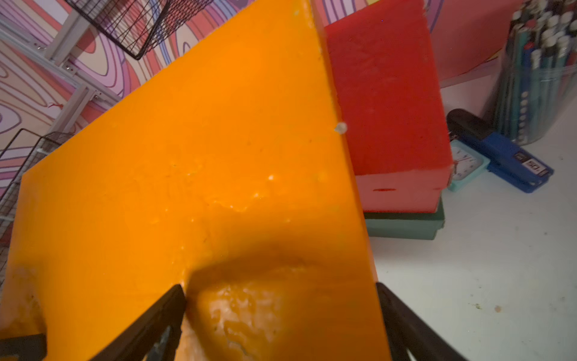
The red shoebox @ [385, 103] is how far from the camera? Answer in centimetres. Number only.
Answer:
22.3
What's the length of the vector from the red shoebox @ [385, 103] to the dark green shoebox @ [406, 227]? Answer in centimetres. Number only.
Answer:
17.6
Which one is more distant from the lens: the spot at pixel [358, 344] or the small teal clock @ [468, 165]?
Answer:
small teal clock @ [468, 165]
